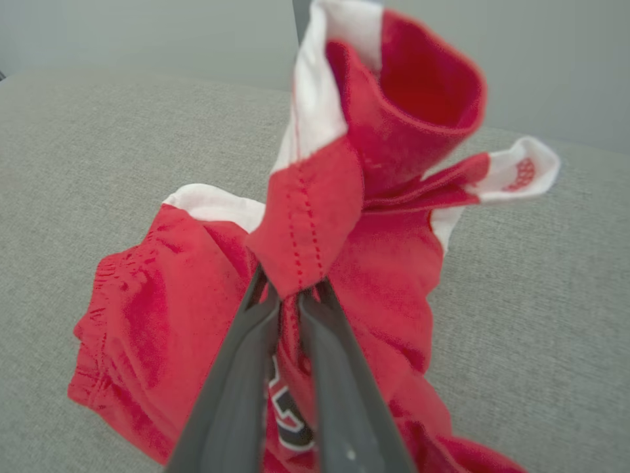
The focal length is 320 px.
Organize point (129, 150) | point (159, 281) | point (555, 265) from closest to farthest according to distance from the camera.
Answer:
point (159, 281), point (555, 265), point (129, 150)

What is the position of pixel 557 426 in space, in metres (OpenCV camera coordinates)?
(0.114, 0.089, 0.161)

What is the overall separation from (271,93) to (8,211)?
0.895 ft

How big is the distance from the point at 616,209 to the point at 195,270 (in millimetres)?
263

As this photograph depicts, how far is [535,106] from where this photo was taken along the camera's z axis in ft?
1.662

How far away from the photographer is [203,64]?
2.111 feet

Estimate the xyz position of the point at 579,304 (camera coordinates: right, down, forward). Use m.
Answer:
(0.144, 0.037, 0.190)

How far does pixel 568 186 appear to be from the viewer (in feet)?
0.775

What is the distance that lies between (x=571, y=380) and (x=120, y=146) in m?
0.367

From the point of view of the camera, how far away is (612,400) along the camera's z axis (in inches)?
6.51

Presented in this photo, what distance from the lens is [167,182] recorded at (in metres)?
0.256

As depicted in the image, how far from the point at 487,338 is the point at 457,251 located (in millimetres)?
53

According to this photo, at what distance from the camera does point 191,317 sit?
0.469ft

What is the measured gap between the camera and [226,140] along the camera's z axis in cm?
28.0

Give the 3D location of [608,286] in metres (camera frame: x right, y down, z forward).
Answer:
(0.163, 0.028, 0.195)

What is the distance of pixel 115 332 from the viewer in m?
0.135

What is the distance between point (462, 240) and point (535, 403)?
0.093 m

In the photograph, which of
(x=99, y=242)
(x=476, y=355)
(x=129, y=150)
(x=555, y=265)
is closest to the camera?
(x=476, y=355)

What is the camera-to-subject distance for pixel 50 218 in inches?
9.77

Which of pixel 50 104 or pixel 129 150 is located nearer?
pixel 129 150

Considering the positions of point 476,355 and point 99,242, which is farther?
point 99,242

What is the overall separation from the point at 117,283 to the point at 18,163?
266 mm

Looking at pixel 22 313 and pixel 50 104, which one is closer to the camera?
pixel 22 313
